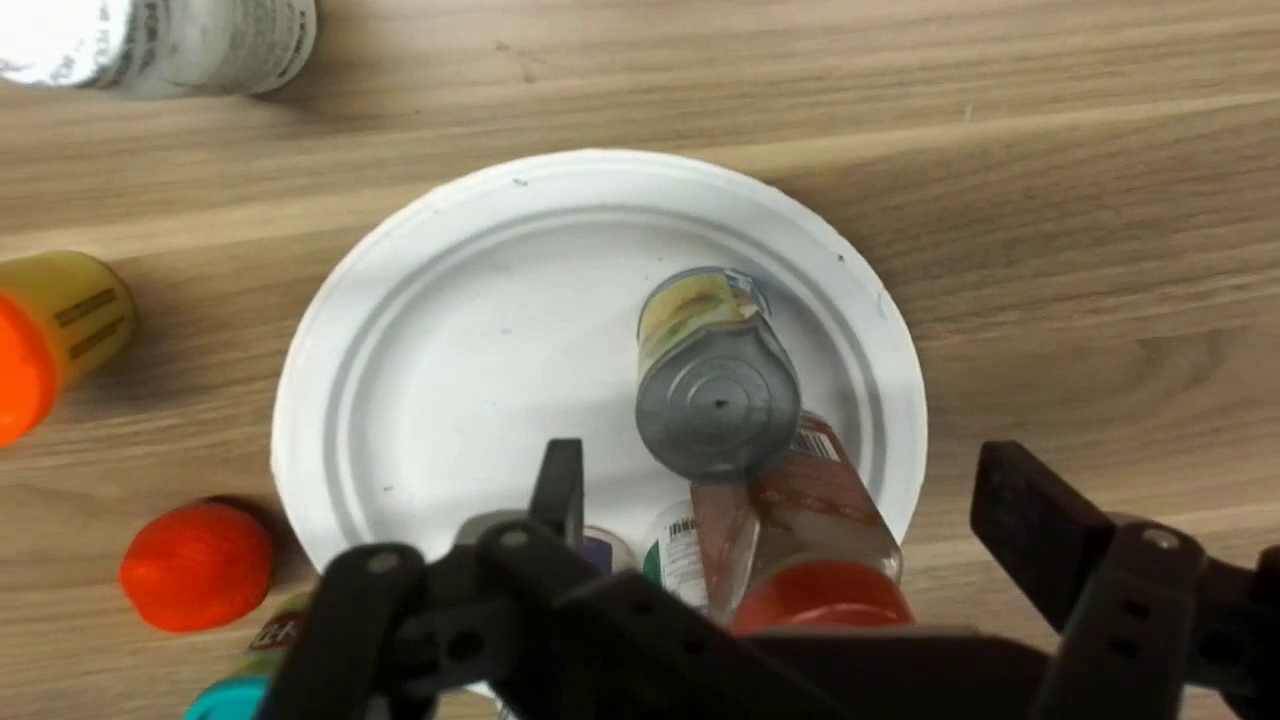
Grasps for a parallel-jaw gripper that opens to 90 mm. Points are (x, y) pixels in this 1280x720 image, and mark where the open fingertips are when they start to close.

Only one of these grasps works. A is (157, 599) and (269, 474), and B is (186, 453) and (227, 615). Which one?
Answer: A

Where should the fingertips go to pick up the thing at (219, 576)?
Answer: [[133, 527], [307, 530]]

